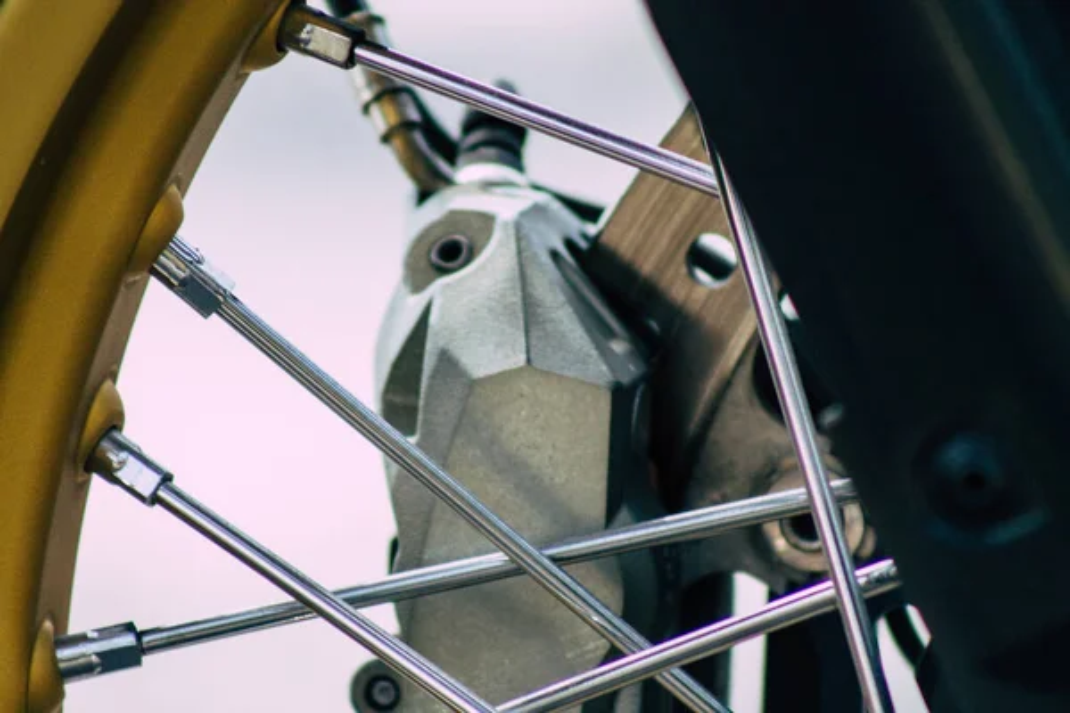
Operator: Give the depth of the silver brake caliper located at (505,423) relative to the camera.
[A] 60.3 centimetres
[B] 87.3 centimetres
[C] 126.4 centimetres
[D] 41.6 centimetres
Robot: [A]
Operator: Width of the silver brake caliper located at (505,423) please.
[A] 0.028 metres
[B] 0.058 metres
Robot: [B]
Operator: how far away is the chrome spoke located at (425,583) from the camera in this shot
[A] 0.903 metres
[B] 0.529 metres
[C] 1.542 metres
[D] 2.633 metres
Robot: [B]
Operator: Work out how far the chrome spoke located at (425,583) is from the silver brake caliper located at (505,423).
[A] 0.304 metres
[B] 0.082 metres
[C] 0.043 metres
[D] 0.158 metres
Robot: [B]
